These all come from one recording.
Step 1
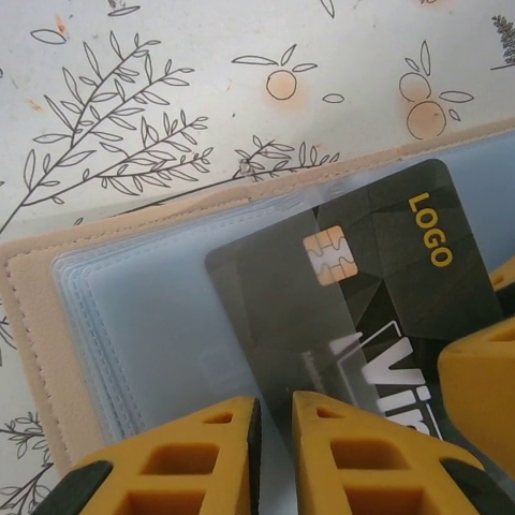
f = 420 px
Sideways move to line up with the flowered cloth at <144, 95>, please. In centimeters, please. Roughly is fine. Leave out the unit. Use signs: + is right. -3
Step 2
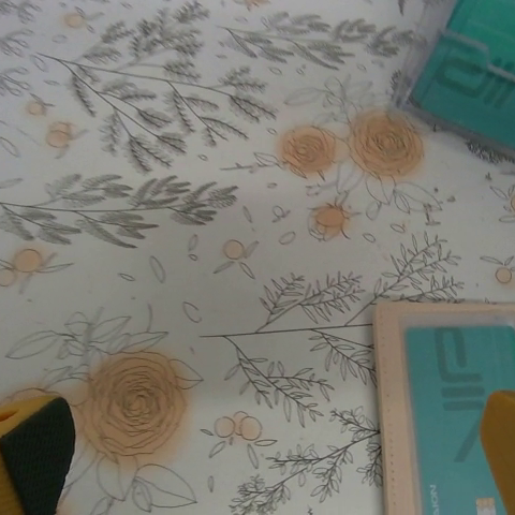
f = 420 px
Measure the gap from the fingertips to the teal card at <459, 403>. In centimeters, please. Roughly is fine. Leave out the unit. 12
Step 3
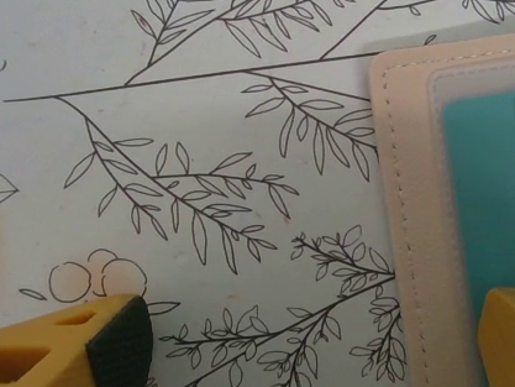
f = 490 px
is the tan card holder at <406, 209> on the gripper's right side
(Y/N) Y
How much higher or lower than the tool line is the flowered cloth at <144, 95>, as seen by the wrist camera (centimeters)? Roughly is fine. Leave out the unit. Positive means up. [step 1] 6
